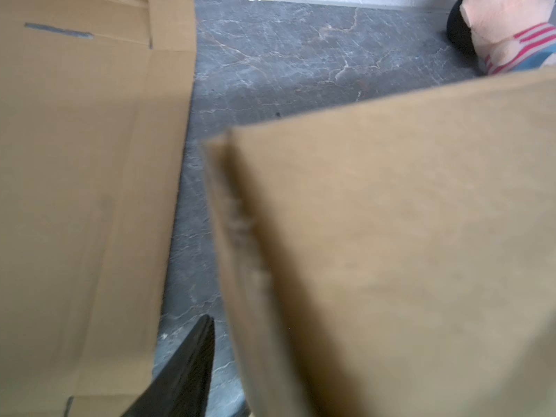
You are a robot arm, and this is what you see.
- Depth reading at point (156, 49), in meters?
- 0.225 metres
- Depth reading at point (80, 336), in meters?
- 0.145 metres
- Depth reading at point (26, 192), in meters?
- 0.160 metres
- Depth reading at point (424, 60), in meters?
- 0.338 metres
